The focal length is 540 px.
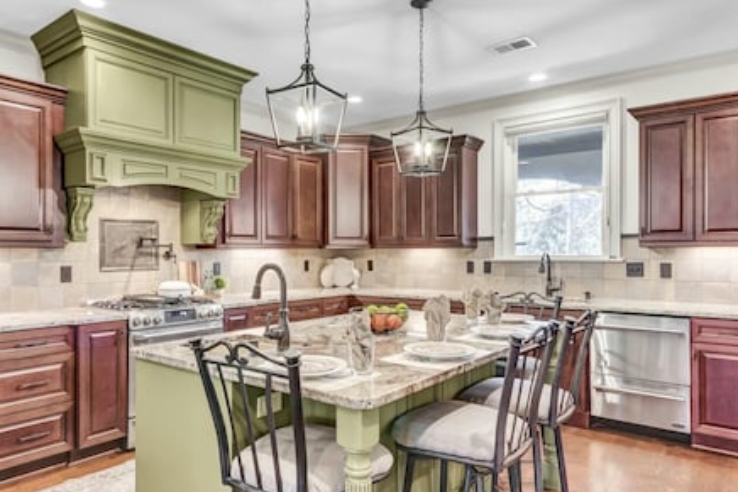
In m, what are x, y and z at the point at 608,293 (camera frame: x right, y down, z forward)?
(2.00, 0.40, 4.58)

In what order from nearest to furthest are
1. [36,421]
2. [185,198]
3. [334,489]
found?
[334,489] → [36,421] → [185,198]

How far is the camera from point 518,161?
5.22m

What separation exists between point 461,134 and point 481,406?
370 cm

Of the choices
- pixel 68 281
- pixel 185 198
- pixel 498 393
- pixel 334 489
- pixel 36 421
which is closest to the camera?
pixel 334 489

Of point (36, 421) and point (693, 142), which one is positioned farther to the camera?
point (693, 142)

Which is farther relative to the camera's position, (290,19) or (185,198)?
(185,198)

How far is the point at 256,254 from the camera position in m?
5.28

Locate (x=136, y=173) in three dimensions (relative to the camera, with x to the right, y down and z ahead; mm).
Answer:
(-1633, -511, 3738)

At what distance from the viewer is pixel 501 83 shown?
479cm

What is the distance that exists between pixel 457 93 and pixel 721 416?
129 inches

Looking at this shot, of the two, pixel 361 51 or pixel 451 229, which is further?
pixel 451 229

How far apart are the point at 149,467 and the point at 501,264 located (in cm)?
377

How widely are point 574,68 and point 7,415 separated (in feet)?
15.1

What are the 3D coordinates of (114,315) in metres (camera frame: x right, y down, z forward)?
(-1.65, 0.45, 3.44)

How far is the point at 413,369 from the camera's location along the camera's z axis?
187cm

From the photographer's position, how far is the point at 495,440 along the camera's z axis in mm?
1860

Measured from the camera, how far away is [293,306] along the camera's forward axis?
15.9ft

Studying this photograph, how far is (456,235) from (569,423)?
1.91m

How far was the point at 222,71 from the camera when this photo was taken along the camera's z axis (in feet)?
13.8

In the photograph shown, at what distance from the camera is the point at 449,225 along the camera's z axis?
5.21 metres

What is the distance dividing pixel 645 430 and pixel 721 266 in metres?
1.36

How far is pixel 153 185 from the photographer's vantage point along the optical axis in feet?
13.9
